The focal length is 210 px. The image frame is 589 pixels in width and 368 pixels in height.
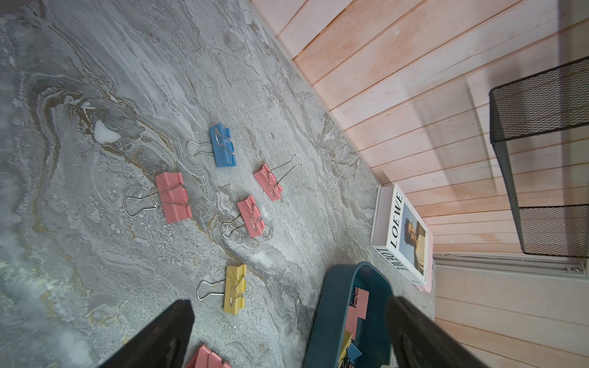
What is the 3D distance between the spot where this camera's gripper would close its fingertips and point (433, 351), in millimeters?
55

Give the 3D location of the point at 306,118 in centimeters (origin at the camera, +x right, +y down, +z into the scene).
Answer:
(3.4, -12.8, 40.5)

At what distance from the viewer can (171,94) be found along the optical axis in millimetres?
247

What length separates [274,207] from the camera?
1.064ft

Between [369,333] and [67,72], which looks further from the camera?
[369,333]

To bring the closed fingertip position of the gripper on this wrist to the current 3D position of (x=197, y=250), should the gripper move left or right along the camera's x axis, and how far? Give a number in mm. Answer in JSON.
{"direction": "left", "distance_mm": 108}

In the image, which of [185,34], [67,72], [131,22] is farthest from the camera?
[185,34]

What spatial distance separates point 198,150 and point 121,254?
0.13 meters

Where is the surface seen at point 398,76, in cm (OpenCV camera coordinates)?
(20.9, -20.0, 39.3)

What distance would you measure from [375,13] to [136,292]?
481 millimetres

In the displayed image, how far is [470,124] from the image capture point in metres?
0.42

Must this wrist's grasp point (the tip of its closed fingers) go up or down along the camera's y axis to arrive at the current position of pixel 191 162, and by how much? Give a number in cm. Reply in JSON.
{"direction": "up", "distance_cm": 7.9}

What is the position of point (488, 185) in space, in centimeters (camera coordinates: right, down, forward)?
(49.6, -0.7, 51.1)

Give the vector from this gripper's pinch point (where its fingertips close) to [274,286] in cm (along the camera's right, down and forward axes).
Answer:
(-2.2, 8.6, 21.1)

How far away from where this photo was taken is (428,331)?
6.9cm

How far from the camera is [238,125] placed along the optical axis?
0.30 meters

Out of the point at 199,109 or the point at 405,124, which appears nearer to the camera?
the point at 199,109

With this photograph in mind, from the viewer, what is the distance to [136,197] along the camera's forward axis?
0.694 feet

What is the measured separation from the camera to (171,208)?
21.5cm

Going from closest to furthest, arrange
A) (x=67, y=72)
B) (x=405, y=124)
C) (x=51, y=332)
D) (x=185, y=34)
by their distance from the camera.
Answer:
(x=51, y=332) → (x=67, y=72) → (x=185, y=34) → (x=405, y=124)

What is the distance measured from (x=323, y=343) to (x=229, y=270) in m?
0.18

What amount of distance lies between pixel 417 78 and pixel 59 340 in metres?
0.57

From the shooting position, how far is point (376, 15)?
0.34 metres

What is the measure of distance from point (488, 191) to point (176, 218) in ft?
2.29

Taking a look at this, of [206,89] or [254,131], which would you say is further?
[254,131]

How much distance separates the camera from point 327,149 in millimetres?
436

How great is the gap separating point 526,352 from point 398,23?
0.91 metres
